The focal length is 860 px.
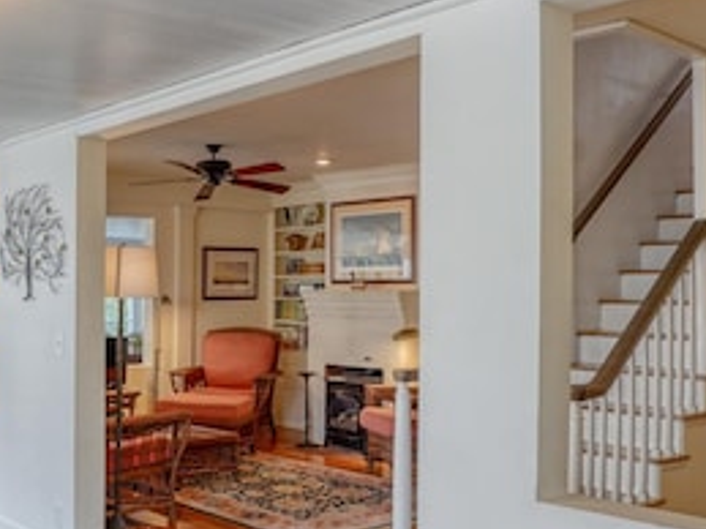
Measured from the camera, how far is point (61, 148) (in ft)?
13.7

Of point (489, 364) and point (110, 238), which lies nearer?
point (489, 364)

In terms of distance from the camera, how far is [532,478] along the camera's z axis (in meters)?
2.39

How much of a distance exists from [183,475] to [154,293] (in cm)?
212

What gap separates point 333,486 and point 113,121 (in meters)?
3.40

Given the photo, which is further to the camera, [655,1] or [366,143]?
[366,143]

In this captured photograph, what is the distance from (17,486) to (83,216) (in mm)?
1570

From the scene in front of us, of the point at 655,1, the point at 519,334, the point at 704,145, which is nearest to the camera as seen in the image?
the point at 519,334

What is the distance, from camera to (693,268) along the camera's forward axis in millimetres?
3889

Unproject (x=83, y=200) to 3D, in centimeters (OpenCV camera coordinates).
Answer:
(-131, -32, 408)

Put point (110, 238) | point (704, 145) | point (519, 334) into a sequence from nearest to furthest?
point (519, 334)
point (704, 145)
point (110, 238)

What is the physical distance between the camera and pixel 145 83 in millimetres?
3477

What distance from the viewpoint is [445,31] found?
8.75 feet

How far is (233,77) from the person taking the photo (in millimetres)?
3316

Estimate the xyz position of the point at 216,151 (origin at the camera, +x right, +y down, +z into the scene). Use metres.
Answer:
(-0.97, -0.80, 6.09)

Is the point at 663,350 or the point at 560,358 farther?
the point at 663,350

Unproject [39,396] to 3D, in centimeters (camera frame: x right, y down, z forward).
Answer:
(-162, 68, 423)

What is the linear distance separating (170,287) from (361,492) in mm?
2848

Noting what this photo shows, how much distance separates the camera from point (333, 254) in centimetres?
788

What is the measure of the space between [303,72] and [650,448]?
6.40ft

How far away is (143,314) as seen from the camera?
7919 millimetres

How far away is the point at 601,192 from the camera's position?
4.14 meters

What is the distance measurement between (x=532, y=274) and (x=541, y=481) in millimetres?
542
